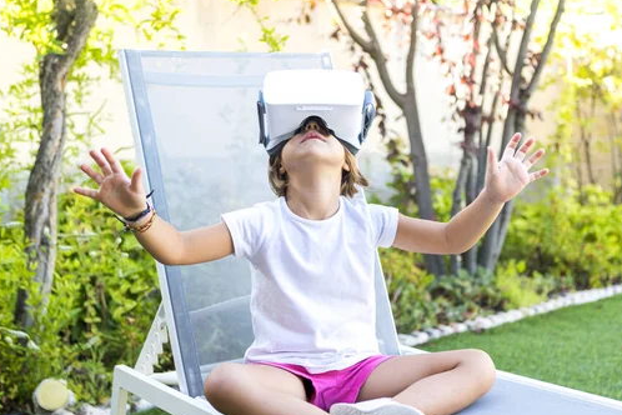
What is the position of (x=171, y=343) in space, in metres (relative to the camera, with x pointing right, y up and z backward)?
(-0.41, -0.40, -2.67)

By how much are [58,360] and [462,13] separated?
13.3ft

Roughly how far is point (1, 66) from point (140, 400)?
1.95 meters

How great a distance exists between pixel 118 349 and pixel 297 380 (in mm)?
2014

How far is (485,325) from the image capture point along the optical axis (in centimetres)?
531

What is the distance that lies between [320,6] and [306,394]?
15.1 feet

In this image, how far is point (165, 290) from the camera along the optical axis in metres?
2.67

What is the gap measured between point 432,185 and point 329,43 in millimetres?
1330

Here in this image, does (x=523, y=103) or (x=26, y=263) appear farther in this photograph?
(x=523, y=103)

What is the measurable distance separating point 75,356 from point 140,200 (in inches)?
77.0

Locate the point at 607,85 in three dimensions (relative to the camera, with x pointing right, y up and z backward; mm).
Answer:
(2490, 1022, -7508)

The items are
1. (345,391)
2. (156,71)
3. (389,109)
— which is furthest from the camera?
(389,109)

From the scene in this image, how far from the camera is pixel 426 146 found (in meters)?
7.32

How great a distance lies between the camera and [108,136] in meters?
5.15

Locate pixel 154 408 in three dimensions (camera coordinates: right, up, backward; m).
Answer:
(-0.66, -0.85, -3.78)

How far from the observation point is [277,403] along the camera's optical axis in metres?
2.03

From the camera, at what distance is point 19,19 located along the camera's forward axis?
3.22 m

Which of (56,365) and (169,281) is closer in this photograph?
(169,281)

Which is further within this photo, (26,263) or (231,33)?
(231,33)

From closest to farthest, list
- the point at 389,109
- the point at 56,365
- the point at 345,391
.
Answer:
1. the point at 345,391
2. the point at 56,365
3. the point at 389,109

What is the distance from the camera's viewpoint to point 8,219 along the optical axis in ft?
14.8

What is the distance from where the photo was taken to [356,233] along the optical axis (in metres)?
2.50

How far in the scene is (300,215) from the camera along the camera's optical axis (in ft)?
8.04
